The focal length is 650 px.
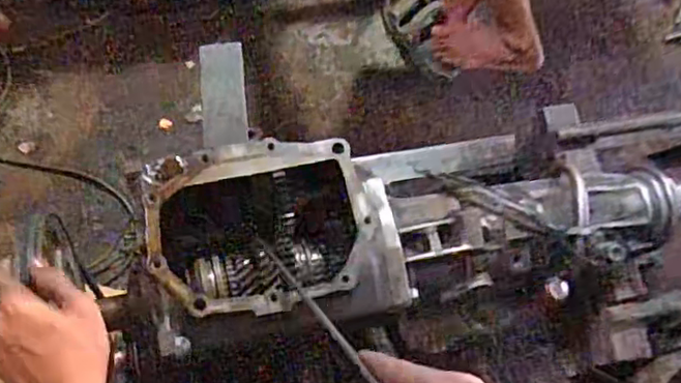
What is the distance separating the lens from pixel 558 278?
678mm

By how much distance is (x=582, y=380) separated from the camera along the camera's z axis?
2.450 ft

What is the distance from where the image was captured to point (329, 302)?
0.564 meters

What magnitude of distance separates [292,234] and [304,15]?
1144 mm

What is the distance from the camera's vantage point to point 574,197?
2.204 feet

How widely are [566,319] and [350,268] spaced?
0.995ft

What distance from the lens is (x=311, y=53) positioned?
65.34 inches

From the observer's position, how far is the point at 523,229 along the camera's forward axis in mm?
642

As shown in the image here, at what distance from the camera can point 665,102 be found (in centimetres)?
182.9

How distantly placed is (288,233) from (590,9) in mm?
1436

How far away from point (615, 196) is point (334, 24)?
108.6cm

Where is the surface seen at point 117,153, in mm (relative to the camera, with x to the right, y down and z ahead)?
(-509, -84, 1445)

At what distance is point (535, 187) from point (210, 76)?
383 millimetres

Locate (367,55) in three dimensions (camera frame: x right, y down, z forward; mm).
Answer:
(54, -317, 1646)

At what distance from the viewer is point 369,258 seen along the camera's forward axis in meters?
0.583

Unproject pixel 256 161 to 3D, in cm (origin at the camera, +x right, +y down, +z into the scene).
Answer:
(-8.0, -2.5, 59.9)

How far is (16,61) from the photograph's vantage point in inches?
59.93
